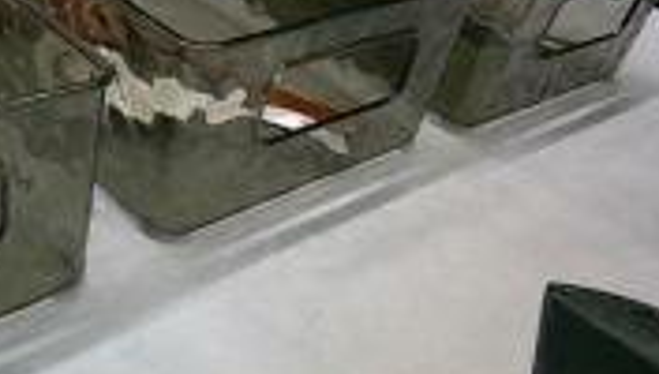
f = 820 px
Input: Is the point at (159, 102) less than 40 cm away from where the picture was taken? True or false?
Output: true
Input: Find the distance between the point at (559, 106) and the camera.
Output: around 45.5 cm
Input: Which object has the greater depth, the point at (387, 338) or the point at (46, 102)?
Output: the point at (387, 338)
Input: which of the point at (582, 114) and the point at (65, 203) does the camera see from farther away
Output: the point at (582, 114)
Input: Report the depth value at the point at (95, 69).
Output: around 21.8 cm
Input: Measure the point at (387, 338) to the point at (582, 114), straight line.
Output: around 22.5 cm
